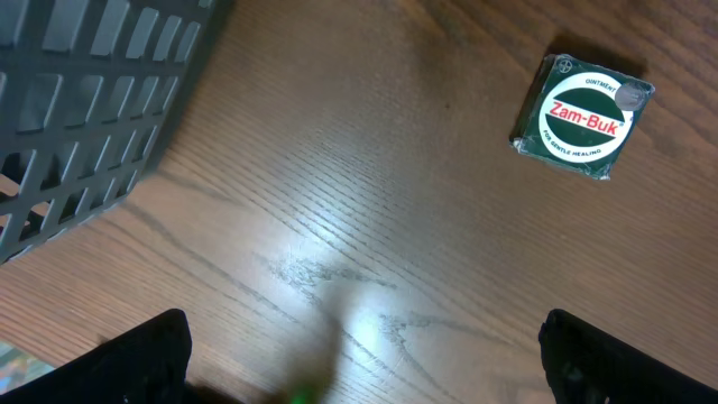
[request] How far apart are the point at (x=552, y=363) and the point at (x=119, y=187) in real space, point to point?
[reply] 27.2 cm
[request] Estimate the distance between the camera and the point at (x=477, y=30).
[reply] 24.6 cm
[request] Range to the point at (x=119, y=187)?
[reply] 24.9 cm
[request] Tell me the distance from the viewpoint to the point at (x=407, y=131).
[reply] 27.0 cm
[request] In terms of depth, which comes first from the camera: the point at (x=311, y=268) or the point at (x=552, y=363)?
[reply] the point at (x=552, y=363)
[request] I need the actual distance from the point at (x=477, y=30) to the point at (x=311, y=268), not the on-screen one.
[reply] 22.1 cm
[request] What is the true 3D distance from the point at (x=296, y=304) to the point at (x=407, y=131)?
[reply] 17.7 cm
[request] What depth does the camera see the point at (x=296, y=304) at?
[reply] 32.2 cm
